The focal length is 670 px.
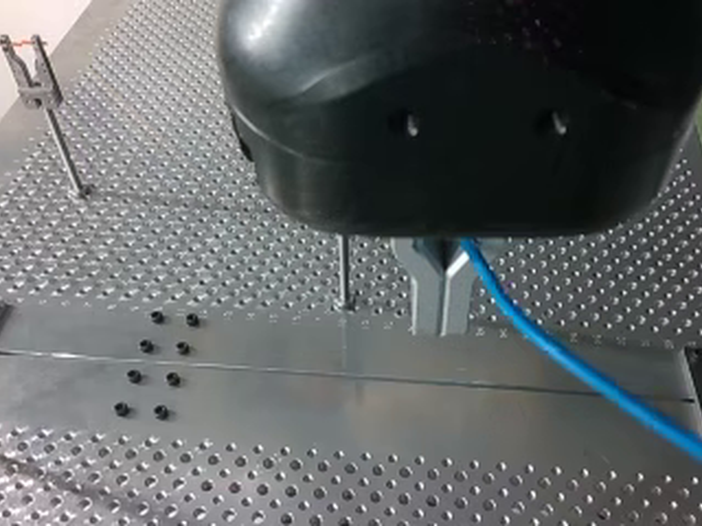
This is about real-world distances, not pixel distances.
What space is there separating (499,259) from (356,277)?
0.452 ft

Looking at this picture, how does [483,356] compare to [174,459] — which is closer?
[174,459]

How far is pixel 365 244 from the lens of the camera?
0.645 meters

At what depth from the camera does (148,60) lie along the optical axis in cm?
86.8

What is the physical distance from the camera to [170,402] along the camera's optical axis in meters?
0.527

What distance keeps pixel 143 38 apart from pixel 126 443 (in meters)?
0.598

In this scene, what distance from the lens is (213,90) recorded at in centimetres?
82.2

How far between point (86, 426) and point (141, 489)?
0.238ft

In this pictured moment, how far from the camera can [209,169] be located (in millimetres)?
720

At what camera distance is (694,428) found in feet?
1.655

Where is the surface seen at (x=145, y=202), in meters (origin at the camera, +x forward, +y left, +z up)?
(0.685, 0.205, 0.060)

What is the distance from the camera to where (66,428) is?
0.513 meters

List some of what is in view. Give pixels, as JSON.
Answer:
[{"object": "clip-topped post", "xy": [34, 75]}]

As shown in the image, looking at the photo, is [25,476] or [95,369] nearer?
[25,476]

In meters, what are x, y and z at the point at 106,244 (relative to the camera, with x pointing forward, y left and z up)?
(0.645, 0.230, 0.017)

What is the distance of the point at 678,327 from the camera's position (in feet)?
1.874

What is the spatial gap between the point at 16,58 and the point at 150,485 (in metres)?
0.376

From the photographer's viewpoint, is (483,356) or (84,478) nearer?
(84,478)
